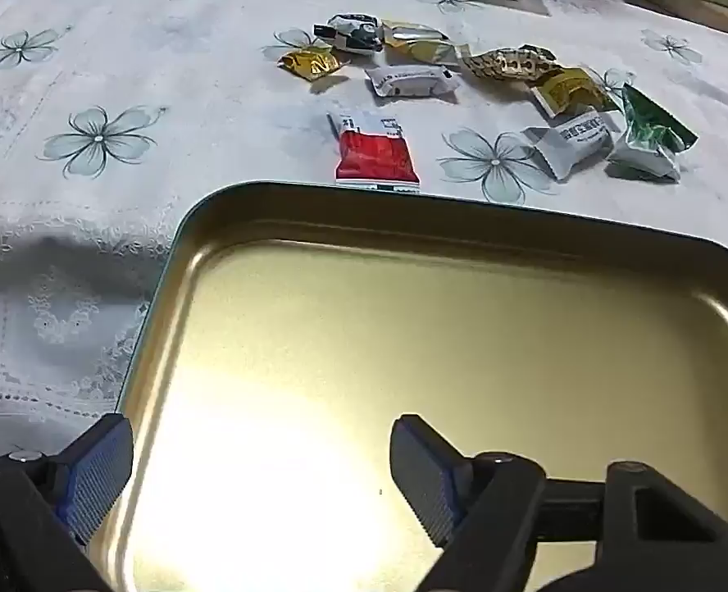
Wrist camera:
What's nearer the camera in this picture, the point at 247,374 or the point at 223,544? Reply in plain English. The point at 223,544, it seems.
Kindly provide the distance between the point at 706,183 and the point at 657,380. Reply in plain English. Around 20.7 cm.
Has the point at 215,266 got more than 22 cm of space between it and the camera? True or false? true
